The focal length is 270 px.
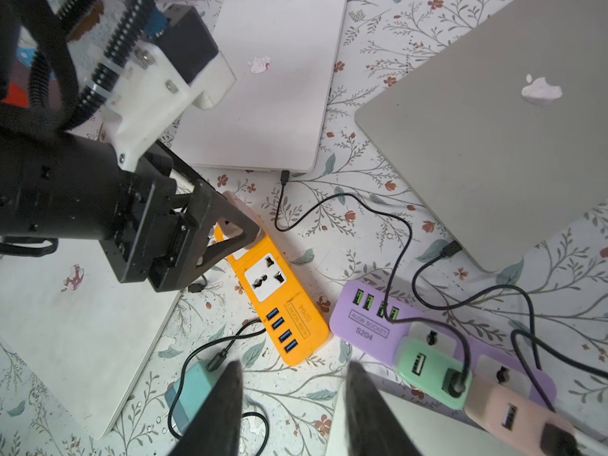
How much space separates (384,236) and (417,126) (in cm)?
12.0

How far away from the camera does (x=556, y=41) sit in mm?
295

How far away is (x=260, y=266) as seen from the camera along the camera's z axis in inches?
10.62

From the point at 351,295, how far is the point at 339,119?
0.683ft

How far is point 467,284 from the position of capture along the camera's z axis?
9.97 inches

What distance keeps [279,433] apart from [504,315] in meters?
0.223

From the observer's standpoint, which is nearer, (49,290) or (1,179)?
(1,179)

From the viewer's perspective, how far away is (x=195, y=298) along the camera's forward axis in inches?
12.13

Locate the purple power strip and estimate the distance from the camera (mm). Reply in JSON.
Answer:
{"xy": [370, 327], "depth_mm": 231}

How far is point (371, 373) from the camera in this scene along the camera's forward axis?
24.8 centimetres

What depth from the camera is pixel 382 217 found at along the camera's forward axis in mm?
289

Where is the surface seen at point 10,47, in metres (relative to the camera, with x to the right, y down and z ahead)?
(-0.100, -0.057, 0.087)

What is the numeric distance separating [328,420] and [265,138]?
0.968 ft

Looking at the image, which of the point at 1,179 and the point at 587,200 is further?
the point at 587,200

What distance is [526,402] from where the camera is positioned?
0.528 ft

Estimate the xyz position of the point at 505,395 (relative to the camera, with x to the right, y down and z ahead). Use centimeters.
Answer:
(11.8, 9.2, 16.4)

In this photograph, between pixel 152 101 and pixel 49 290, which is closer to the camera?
pixel 152 101

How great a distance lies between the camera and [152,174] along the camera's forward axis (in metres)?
0.146
